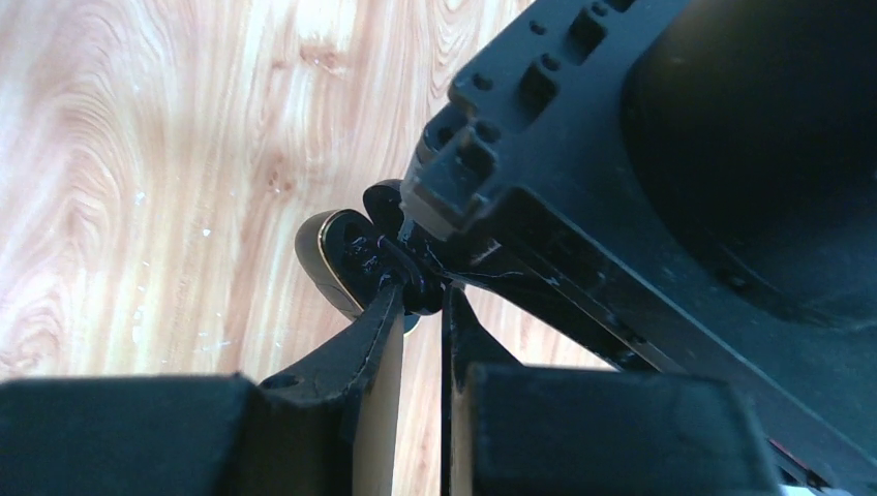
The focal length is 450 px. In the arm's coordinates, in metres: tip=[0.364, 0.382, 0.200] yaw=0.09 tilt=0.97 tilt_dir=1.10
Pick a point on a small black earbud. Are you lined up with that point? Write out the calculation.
Small black earbud: at (419, 280)
Where the gripper would land if lowered straight down: (261, 252)
Offset right in the picture ≈ 0.001 m
Offset up in the picture ≈ 0.007 m (measured in the arm's xy plane; from this camera angle, the point appears below the landing spot)
Picture right, in the arm's axes = (cos(yaw), sin(yaw)) = (cos(0.09), sin(0.09)) = (0.996, 0.090)
Picture up, in the arm's axes = (-sin(yaw), cos(yaw)) = (-0.090, 0.996)
Move = offset right × picture right + offset up × picture up = 0.001 × (0.996, 0.090) + 0.007 × (-0.090, 0.996) = (0.000, 0.007) m
New position = tip + move = (0.364, 0.382) + (0.000, 0.007) = (0.364, 0.389) m
Length of the move = √(0.000² + 0.007²) = 0.007 m
Lined up (within 0.02 m)? 0.007 < 0.02, so yes
